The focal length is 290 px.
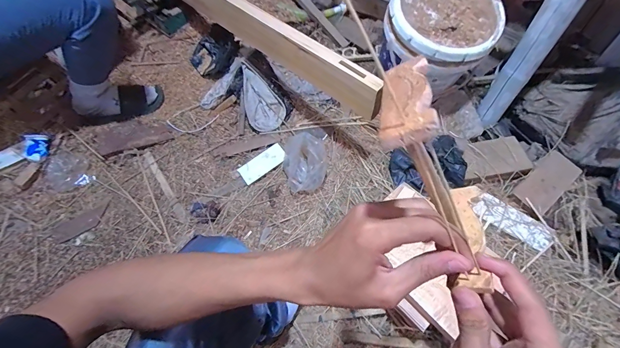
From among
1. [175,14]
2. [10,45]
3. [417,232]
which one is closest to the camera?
[417,232]

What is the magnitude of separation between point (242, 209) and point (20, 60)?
653mm

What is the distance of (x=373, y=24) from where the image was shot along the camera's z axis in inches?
43.24

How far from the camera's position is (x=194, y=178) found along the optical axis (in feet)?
3.022

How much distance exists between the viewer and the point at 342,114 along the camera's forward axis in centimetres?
101.8

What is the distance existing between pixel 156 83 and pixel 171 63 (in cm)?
9.6

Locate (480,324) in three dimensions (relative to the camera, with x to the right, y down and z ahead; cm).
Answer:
(12.0, 10.7, 20.7)

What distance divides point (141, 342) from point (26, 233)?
0.773 metres

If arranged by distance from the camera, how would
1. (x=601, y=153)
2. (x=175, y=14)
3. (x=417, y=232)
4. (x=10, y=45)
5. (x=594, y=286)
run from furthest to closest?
(x=175, y=14)
(x=601, y=153)
(x=594, y=286)
(x=10, y=45)
(x=417, y=232)

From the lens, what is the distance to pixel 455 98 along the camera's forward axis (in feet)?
3.078

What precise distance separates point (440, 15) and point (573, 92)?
0.532 metres

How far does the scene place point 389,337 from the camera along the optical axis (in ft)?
2.329

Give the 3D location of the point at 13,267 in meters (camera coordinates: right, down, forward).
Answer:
(-0.777, 0.246, 0.766)

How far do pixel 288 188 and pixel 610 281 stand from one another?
0.832m

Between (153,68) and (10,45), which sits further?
(153,68)

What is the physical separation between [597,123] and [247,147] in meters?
1.056

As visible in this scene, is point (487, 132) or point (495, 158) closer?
point (495, 158)

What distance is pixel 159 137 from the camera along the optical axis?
0.954 metres

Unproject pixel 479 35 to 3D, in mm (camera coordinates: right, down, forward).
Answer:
(439, -360, 757)

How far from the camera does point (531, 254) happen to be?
29.71 inches

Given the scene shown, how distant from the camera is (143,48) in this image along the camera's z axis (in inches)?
43.40

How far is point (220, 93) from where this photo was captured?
3.264ft

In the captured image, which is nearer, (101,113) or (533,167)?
(533,167)
